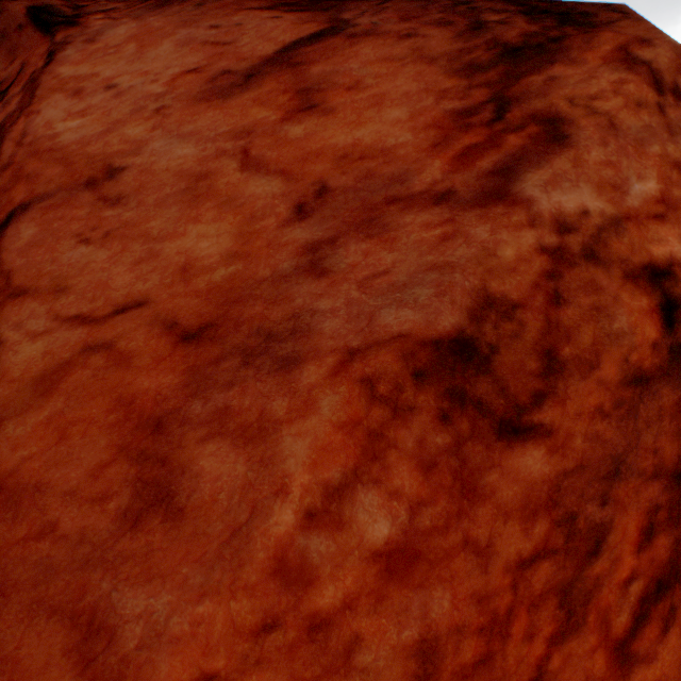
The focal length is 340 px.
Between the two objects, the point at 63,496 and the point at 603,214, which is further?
the point at 603,214

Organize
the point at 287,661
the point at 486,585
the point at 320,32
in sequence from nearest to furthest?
the point at 287,661 → the point at 486,585 → the point at 320,32

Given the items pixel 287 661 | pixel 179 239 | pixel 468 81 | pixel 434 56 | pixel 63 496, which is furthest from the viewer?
pixel 434 56

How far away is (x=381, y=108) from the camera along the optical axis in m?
2.38

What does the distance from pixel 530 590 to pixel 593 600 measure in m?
0.40

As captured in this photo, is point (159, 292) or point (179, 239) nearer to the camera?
point (159, 292)

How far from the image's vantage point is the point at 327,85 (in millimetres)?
2613

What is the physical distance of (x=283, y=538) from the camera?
4.56 ft

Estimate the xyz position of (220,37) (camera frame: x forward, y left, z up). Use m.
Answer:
(3.27, 1.15, 2.91)

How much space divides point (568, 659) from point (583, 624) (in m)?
0.17

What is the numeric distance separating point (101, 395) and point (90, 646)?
3.44 ft

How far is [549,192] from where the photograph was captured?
1.84 m

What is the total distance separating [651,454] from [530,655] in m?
1.15

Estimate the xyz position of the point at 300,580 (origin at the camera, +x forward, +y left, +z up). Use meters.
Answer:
(1.35, 0.16, -0.95)

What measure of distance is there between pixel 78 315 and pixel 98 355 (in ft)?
1.21

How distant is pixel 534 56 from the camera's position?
232cm

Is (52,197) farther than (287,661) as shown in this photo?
Yes

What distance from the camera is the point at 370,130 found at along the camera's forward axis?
7.54 feet

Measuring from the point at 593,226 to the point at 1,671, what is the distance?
3.29m

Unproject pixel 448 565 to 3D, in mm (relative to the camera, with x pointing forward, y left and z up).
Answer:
(1426, -452, -942)

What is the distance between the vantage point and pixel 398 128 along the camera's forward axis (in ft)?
7.41

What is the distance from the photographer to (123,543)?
1.45 m

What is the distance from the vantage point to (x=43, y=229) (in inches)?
97.7
